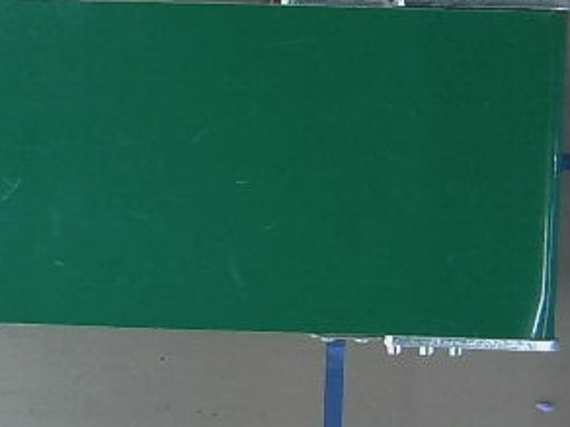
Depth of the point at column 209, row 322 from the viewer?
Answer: The depth is 0.416 m.
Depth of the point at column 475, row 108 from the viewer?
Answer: The depth is 0.429 m.
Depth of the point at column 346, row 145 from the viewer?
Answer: The depth is 0.422 m.
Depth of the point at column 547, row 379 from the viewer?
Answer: The depth is 0.503 m.
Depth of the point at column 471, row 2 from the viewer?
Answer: The depth is 0.433 m.
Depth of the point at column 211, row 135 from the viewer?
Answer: The depth is 0.415 m.
